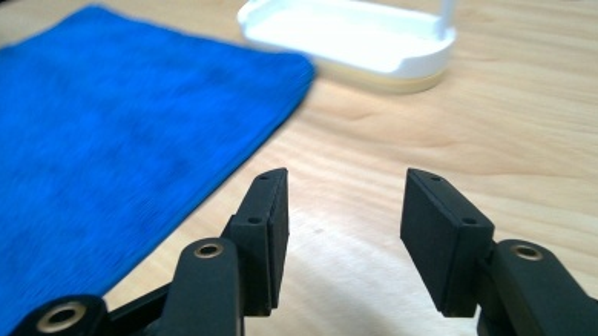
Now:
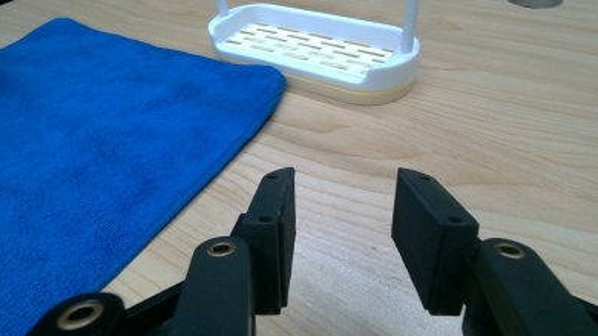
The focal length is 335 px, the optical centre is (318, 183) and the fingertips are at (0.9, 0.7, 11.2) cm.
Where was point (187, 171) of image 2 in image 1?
[219, 153]
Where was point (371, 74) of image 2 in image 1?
[403, 63]
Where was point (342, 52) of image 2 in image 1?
[373, 41]
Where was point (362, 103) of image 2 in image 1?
[393, 92]
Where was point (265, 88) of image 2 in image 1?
[294, 75]
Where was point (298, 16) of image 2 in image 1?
[328, 3]
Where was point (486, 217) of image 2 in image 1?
[522, 207]
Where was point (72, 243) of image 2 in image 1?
[109, 218]
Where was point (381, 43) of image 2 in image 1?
[413, 32]
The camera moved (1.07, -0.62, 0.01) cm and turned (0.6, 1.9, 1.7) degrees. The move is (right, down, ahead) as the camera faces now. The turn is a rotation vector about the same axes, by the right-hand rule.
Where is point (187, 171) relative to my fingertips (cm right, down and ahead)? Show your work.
In image 1: (219, 153)
Lens distortion: small
With the camera's turn undone = (219, 153) rotated by (-0.6, -1.9, -1.7) degrees = (206, 159)
Parallax in x = 206 − 187 = 19 px
Pixels from centre = 206 − 318 = -112 px
Depth = (focal length × move right − pixels from centre × move ahead) ÷ parallax = (335 × 1.07 − (-112) × 0.01) ÷ 19 = (358.45 − (-1.12)) ÷ 19 = 359.57 ÷ 19 = 18.9 cm
Right of the camera = (x − centre x) × depth ÷ focal length = (187 − 318) × 18.9 ÷ 335 = -7.4 cm
Down from the camera = (y − centre y) × depth ÷ focal length = (171 − 183) × 18.9 ÷ 335 = -0.7 cm
From the fingertips = (right, down, depth) − fingertips = (-7.4, -0.7, 18.9) − (0.9, 0.7, 11.2) = (-8.3, -1.4, 7.7) cm
Between the fingers? no
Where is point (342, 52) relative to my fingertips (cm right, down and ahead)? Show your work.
In image 1: (373, 41)
Lens distortion: small
With the camera's turn undone = (373, 41) rotated by (-0.6, -1.9, -1.7) degrees = (357, 44)
Parallax in x = 357 − 342 = 15 px
Pixels from centre = 357 − 318 = 39 px
Depth = (focal length × move right − pixels from centre × move ahead) ÷ parallax = (335 × 1.07 − 39 × 0.01) ÷ 15 = (358.45 − 0.39) ÷ 15 = 358.06 ÷ 15 = 23.9 cm
Right of the camera = (x − centre x) × depth ÷ focal length = (342 − 318) × 23.9 ÷ 335 = 1.7 cm
Down from the camera = (y − centre y) × depth ÷ focal length = (52 − 183) × 23.9 ÷ 335 = -9.3 cm
From the fingertips = (right, down, depth) − fingertips = (1.7, -9.3, 23.9) − (0.9, 0.7, 11.2) = (0.8, -10.0, 12.7) cm
Between the fingers? no
